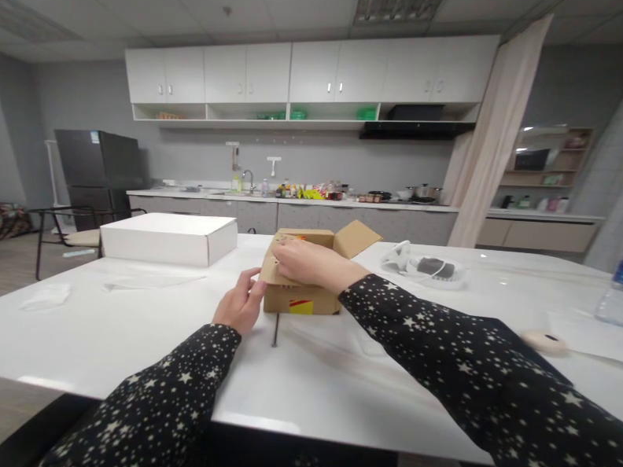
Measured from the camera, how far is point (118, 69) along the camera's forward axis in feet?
7.037

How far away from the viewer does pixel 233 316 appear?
0.362 meters

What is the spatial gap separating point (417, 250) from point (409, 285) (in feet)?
2.367

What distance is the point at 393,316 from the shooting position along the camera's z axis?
26.1cm

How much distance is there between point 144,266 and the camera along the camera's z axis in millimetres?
670

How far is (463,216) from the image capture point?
2.311m

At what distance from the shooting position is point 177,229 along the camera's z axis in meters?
0.689

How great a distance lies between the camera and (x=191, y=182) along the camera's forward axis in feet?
9.295

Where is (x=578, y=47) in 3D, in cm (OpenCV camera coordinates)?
(201.3, -188.8, 200.8)

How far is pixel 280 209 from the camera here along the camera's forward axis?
2.368 meters

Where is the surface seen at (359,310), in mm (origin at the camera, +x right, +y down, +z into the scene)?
(51, 112, 282)

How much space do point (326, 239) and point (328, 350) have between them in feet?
1.090

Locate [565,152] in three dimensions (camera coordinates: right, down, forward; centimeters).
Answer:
(253.6, -109.9, 271.2)

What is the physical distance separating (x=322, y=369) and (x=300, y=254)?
22.1cm

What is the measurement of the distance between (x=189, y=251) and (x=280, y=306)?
1.197 feet

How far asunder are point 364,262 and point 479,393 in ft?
1.947

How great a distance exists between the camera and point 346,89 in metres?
2.100
